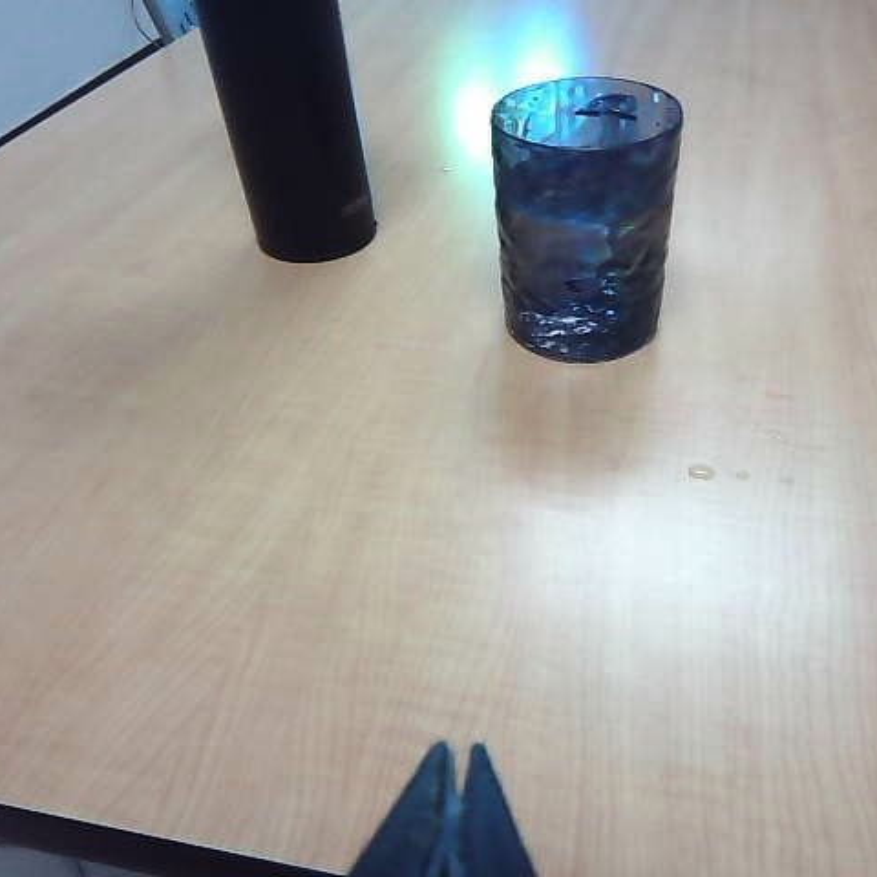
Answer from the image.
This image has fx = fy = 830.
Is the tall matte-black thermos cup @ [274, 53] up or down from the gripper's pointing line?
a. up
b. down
a. up
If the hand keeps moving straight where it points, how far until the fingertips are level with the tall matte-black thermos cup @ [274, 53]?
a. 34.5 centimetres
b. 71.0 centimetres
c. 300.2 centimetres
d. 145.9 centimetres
a. 34.5 centimetres
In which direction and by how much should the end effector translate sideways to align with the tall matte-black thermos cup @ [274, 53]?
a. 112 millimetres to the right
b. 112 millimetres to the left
b. 112 millimetres to the left
